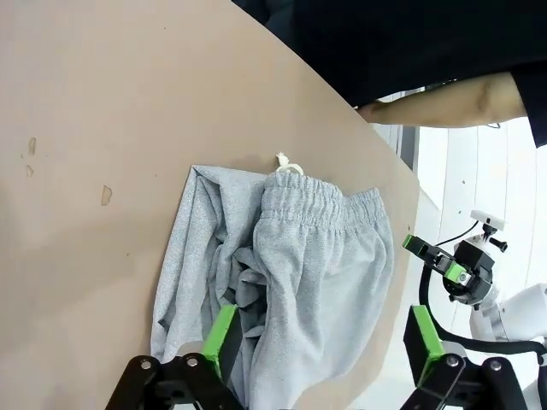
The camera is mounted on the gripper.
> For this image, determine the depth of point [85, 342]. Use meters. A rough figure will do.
0.17m from the camera.
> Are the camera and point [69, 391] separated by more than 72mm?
Yes
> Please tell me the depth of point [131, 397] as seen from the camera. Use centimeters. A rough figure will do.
It's about 7cm away.
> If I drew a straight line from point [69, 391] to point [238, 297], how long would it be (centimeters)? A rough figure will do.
The distance is about 16cm.
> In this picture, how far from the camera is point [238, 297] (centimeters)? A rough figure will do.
I'd estimate 25cm.
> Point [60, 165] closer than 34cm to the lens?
Yes
